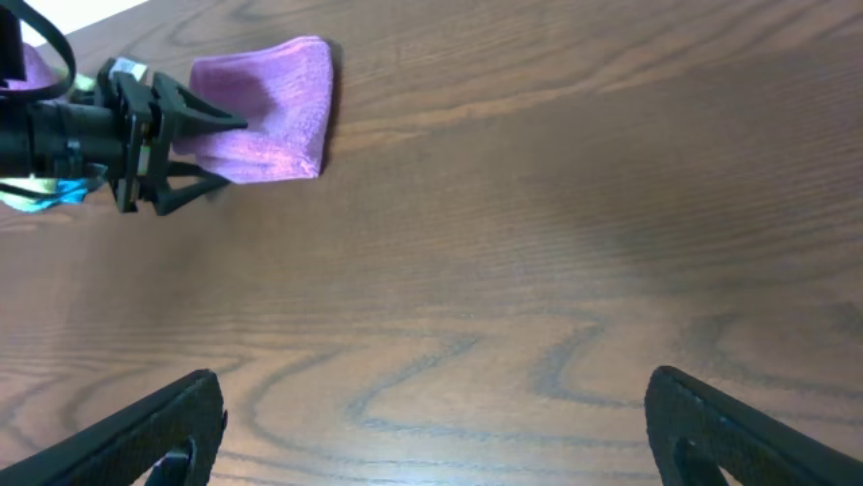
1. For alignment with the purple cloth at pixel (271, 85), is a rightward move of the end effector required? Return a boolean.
False
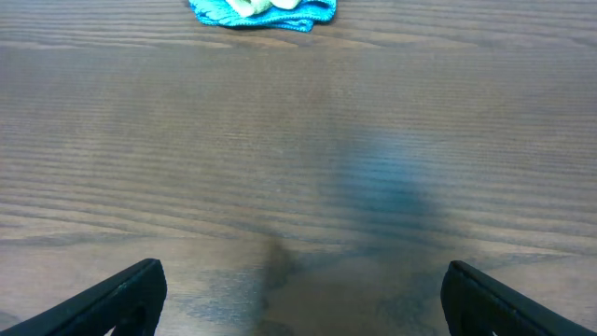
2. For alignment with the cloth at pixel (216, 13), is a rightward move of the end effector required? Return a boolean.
False
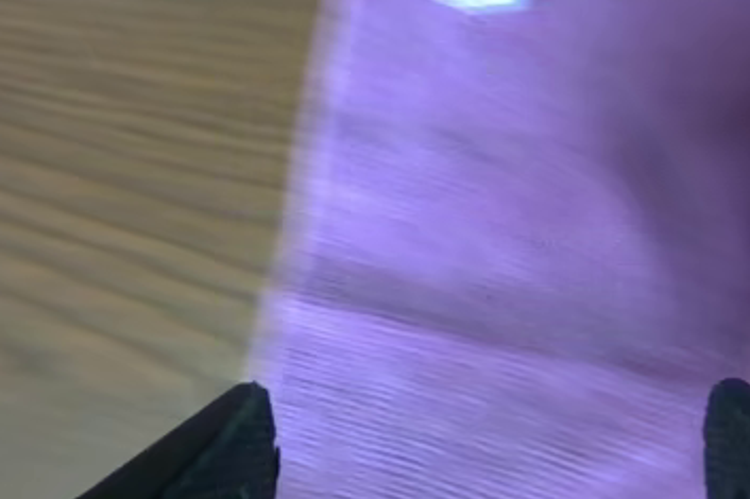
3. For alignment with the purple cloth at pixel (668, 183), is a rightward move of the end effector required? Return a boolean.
True
